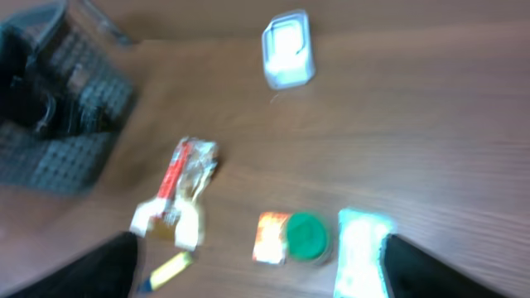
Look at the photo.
Compare the yellow highlighter with the lid at x=306, y=231: which one is closer to the camera?
lid
Any idea how wide the lid at x=306, y=231 is in centimetres?
5.7
